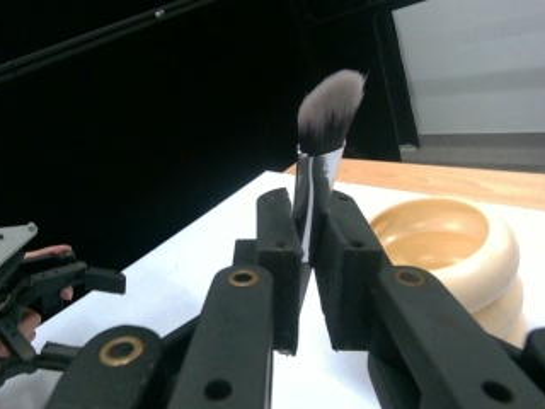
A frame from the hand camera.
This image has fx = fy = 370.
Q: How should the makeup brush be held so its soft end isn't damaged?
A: By the handle, not the bristles
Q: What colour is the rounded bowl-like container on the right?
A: The container is cream or pale beige.
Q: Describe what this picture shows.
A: A black gripper holds a makeup brush upright over a white surface, with a cream-coloured rounded container to the right and part of another gripper and a hand at the left.
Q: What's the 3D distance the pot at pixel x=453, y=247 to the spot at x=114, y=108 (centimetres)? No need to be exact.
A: 105 centimeters.
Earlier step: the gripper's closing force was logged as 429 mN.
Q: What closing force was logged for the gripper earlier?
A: 429 mN
